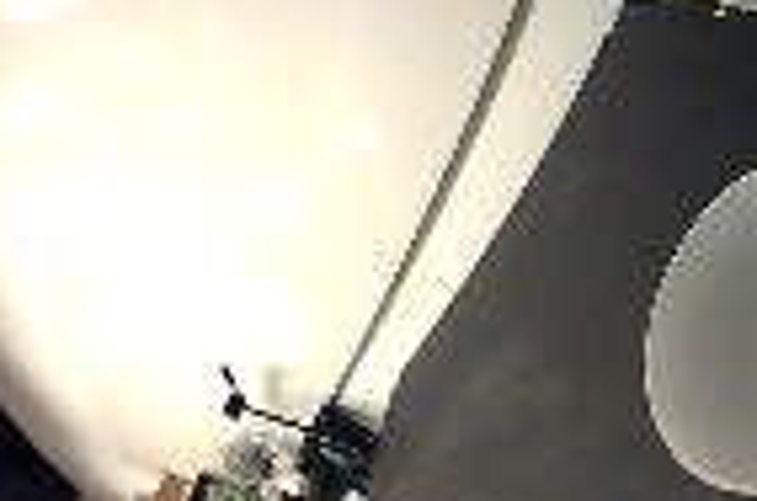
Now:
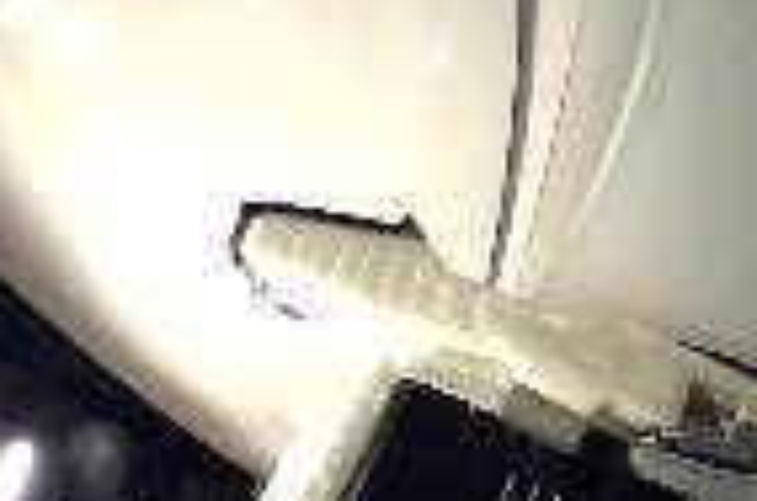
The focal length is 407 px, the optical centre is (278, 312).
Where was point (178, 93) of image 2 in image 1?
[138, 102]
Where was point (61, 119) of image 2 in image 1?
[10, 82]
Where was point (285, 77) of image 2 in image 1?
[243, 126]
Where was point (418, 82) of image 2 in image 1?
[354, 171]
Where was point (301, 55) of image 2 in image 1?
[264, 113]
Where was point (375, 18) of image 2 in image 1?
[341, 107]
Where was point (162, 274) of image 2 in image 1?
[50, 265]
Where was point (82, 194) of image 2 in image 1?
out of view
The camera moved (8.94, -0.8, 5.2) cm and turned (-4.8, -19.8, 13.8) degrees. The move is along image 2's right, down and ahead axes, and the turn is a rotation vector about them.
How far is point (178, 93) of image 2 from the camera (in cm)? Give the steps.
Match in image 1: (138, 102)
Lens distortion: too large to triangulate
Estimated depth ≈ 87.7 cm
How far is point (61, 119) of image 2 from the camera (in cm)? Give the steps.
Match in image 1: (10, 82)
Lens distortion: too large to triangulate
Estimated depth ≈ 107.4 cm
